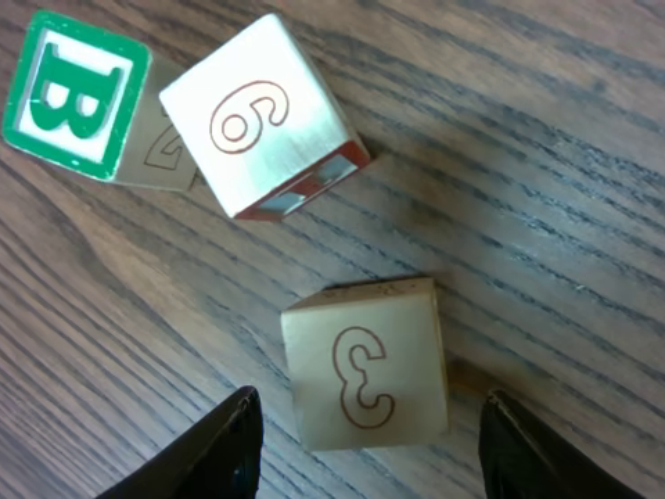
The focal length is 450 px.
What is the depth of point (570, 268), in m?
0.11
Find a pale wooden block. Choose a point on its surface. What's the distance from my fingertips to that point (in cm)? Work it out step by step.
Where the fingertips would meet: at (367, 412), depth ~ 9.5 cm
Pale wooden block: at (362, 331), depth ~ 8.6 cm
Forward = object depth - fingertip depth = 8.6 - 9.5 = -0.9 cm
Right of the fingertips ~ -0.1 cm
Down from the fingertips ~ -1.9 cm
Distance = sqrt(forward**2 + right**2 + down**2) = sqrt((-0.9)**2 + (-0.1)**2 + (-1.9)**2) = 2.1 cm
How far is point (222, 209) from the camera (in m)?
0.12
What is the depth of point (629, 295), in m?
0.11
